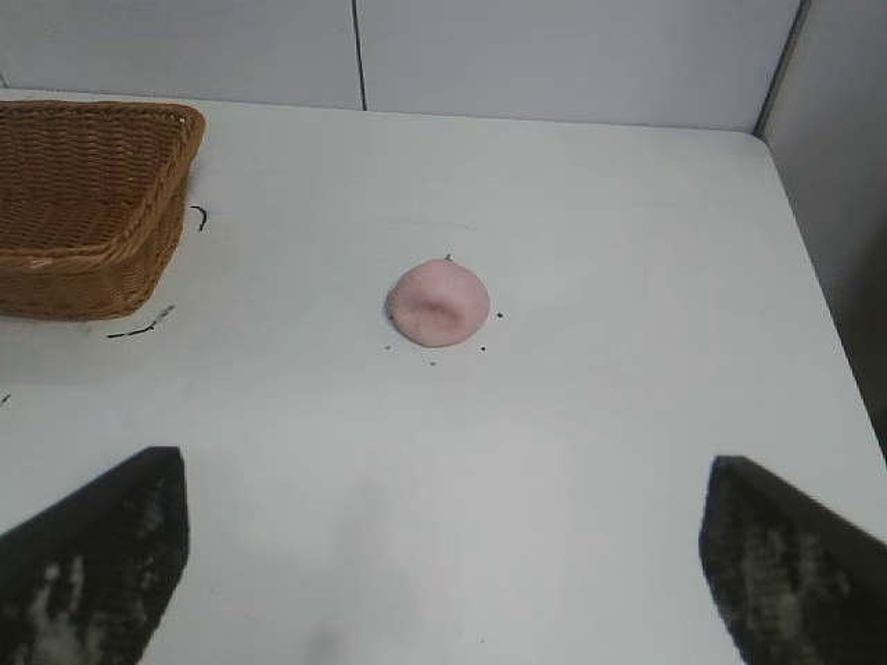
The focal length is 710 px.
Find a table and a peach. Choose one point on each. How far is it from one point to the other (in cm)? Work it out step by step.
Table: pixel (624, 277), depth ≈ 53.4 cm
Peach: pixel (440, 304), depth ≈ 46.5 cm
Difference in the image plane ≈ 13.9 cm
Depth difference = 53.4 - 46.5 = 6.9 cm
Straight-line distance = √(difference in the image plane² + depth difference²) = √(13.9² + 6.9²) = 15.5 cm
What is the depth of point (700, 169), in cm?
64.4
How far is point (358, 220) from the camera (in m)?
0.57
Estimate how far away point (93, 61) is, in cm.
69.1
